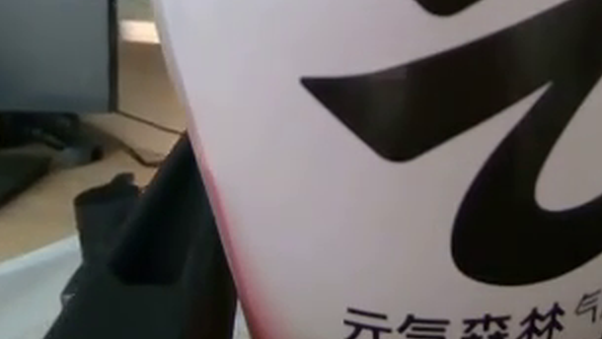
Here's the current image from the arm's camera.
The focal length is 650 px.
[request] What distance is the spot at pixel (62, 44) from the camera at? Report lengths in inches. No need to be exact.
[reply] 22 in
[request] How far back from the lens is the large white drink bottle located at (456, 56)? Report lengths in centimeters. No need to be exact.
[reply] 6 cm
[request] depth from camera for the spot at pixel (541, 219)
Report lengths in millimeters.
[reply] 66 mm
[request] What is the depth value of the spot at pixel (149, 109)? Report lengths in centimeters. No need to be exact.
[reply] 72 cm
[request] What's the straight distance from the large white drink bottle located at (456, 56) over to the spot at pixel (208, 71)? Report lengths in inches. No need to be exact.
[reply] 1 in
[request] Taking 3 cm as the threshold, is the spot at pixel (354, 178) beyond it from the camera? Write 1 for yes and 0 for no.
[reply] 1
